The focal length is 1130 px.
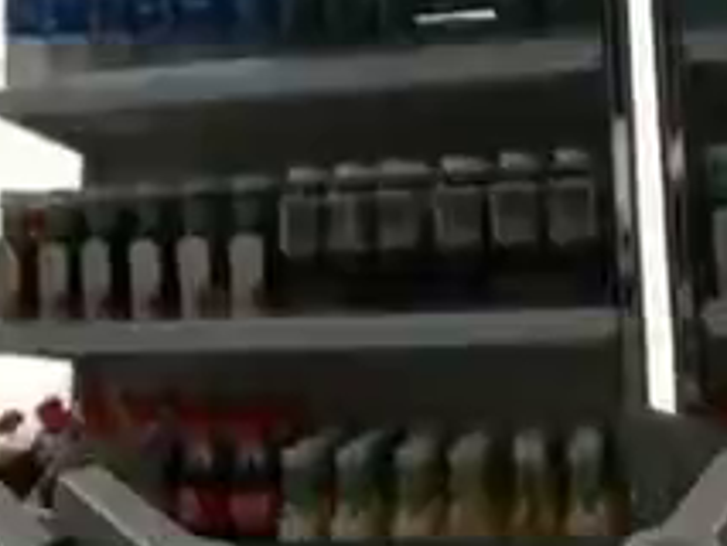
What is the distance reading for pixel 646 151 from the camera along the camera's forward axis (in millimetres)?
1213

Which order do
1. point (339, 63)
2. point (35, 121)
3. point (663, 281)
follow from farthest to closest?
point (35, 121) → point (339, 63) → point (663, 281)

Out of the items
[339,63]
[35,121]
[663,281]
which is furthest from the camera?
[35,121]

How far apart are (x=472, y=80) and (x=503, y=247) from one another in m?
0.223

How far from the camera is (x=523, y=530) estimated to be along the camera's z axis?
1372 millimetres

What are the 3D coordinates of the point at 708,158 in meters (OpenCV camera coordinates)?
(0.408, -0.136, 1.332)

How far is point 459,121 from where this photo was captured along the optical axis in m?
1.681

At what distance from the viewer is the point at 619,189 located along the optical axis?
123.1 centimetres

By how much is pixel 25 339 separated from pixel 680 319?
892 mm

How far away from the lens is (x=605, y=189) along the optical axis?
141.7cm

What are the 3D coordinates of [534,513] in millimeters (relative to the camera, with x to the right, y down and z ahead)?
(204, 286, 1373)

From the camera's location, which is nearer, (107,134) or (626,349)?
(626,349)

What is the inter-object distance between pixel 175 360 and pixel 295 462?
45.1cm

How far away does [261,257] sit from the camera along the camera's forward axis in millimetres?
1517

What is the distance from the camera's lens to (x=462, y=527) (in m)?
1.381

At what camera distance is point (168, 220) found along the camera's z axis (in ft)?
5.167

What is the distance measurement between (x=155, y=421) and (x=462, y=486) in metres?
0.458

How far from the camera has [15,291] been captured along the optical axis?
161.6 cm

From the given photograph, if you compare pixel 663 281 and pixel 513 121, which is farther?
pixel 513 121

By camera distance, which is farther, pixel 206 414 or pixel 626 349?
pixel 206 414

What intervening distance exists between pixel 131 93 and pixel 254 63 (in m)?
0.191

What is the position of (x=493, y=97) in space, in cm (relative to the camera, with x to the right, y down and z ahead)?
(19.1, -26.0, 165.6)

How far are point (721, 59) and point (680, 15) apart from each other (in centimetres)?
11.3
